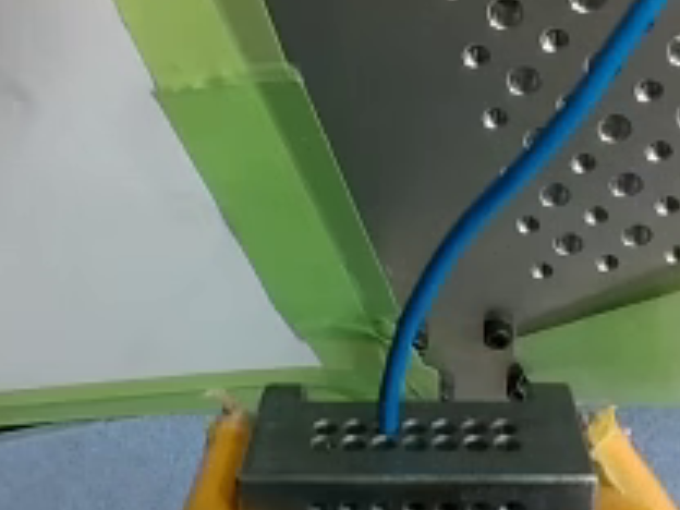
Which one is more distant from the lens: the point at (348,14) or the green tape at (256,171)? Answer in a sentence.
The green tape at (256,171) is farther.

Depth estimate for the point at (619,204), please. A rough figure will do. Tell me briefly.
About 279 mm from the camera.

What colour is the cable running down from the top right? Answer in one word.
Blue

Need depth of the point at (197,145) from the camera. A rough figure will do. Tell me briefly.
294 mm or so.

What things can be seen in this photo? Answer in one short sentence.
There is a blue cable, a dark block with rows of holes, strips of green tape, a grey metal plate with holes, a white surface and two orange-yellow gripper fingers.

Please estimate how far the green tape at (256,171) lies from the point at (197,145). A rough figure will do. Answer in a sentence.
I get 19 mm.

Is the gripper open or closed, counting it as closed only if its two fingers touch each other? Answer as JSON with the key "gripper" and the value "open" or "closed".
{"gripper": "open"}

